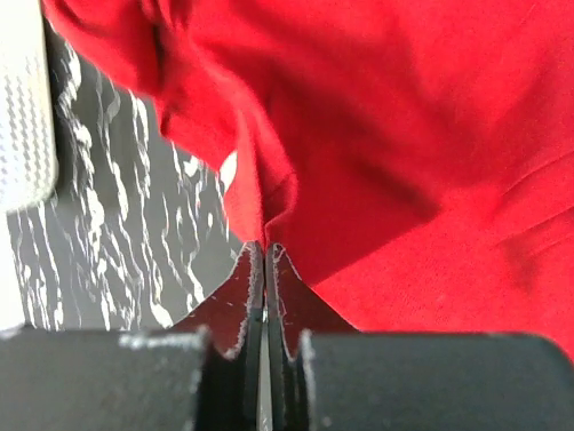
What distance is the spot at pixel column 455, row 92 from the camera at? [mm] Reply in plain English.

About 241 mm from the camera.

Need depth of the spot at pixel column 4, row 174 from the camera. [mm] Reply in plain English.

About 435 mm from the camera.

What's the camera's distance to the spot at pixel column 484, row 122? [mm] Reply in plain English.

Close to 236 mm.

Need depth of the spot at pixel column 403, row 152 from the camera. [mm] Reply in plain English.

Somewhere near 261 mm.

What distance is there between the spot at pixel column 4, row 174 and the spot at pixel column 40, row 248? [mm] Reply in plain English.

Approximately 152 mm.

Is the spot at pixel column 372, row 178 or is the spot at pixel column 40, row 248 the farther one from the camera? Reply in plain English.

The spot at pixel column 40, row 248 sits farther back.

